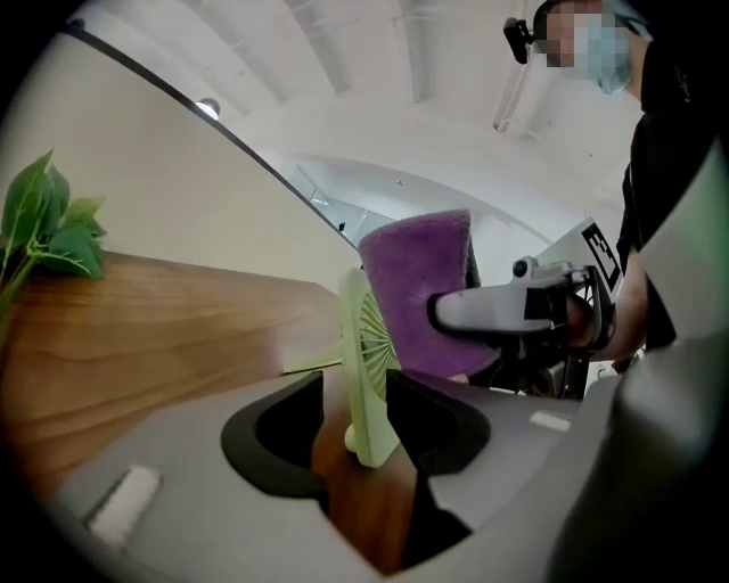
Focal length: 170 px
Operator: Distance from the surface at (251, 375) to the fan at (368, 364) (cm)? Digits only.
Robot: 12.0
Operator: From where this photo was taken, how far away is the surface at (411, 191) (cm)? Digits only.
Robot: 340.2
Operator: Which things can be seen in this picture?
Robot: There is a light green fan, a purple cloth, a wooden surface, green leaves, grippers with black fingertips, and a person wearing a face mask.
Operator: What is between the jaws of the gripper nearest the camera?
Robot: A light green fan.
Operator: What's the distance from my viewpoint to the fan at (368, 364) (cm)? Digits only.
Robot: 11.4
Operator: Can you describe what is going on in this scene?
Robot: Seen from a gripper's camera, a small light green fan stands on a wooden surface while a second gripper holds a purple cloth against it. A person in a dark top and a face mask is at the right, and green leaves are visible at the left. The room has white walls and a white ceiling.
